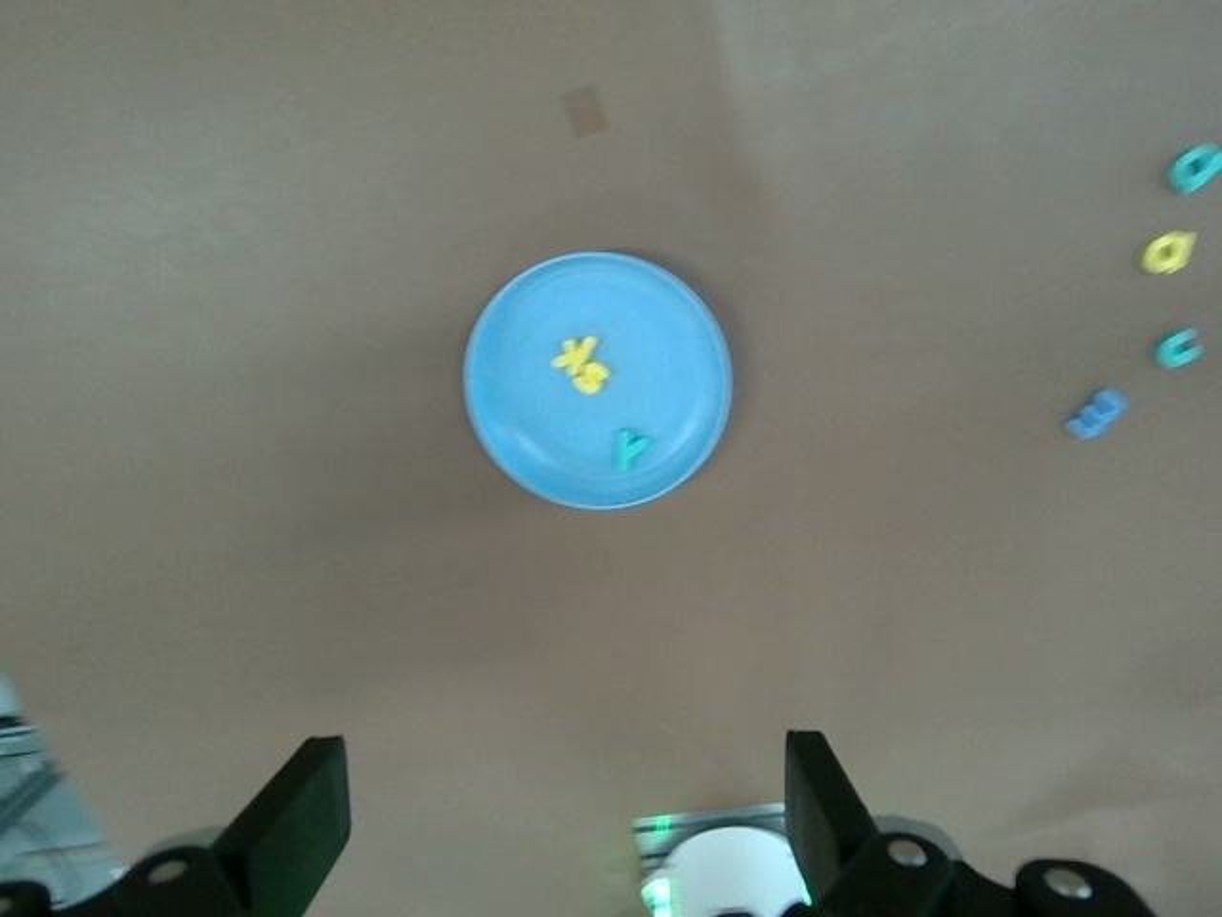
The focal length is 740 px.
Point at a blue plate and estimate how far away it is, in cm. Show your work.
Position in the image: (537, 325)
Edge pixels: (464, 381), (732, 381)
Apparent span = 732 − 464 = 268 px
True span ≈ 19.9 cm
Depth = focal length × true span ÷ apparent span = 740 × 19.9 ÷ 268 = 54.9 cm
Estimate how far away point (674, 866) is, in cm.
73.0
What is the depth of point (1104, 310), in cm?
53.4
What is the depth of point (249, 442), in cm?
61.5
